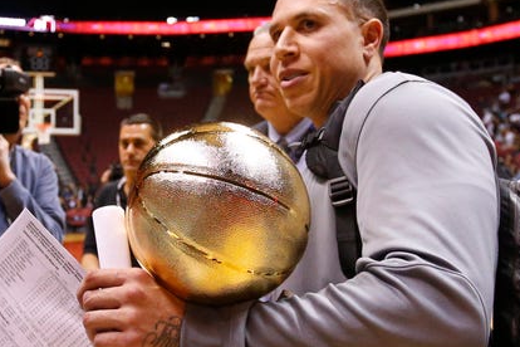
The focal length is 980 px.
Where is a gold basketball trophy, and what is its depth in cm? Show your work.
Location: (217, 214)
Edges: (142, 164), (295, 264)
Size in the image = √((295 - 142)² + (264 - 164)²) = 183 px
Actual size ≈ 22.1 cm
Distance from the camera = focal length × actual size / size in the image = 980 × 22.1 / 183 = 118.3 cm
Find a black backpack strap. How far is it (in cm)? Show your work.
Location: (338, 181)
Edges: (338, 103), (351, 277)
Size in the image = √((351 - 338)² + (277 - 103)²) = 174 px
Actual size ≈ 24.5 cm
Distance from the camera = focal length × actual size / size in the image = 980 × 24.5 / 174 = 138.0 cm
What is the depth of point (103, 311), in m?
1.183
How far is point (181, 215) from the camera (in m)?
1.168
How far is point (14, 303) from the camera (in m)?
1.310
